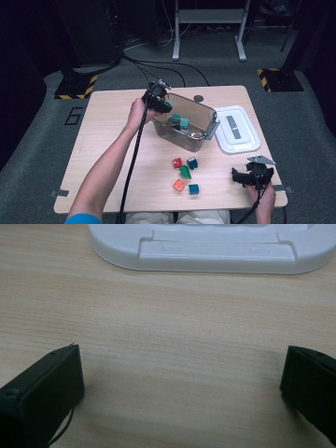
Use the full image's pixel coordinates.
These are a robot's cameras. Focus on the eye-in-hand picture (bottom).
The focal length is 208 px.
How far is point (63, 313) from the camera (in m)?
0.117
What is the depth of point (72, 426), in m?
0.090
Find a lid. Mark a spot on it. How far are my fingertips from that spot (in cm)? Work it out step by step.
Where the fingertips would meet: at (178, 350), depth ≈ 11.2 cm
Lid: at (218, 245), depth ≈ 12.8 cm
Ahead = object depth - fingertip depth = 12.8 - 11.2 = 1.6 cm
Right of the fingertips ≈ 2.6 cm
Down from the fingertips ≈ -6.4 cm
Distance = sqrt(ahead^2 + right^2 + down^2) = sqrt(1.6^2 + 2.6^2 + (-6.4)^2) = 7.1 cm
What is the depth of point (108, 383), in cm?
9.8
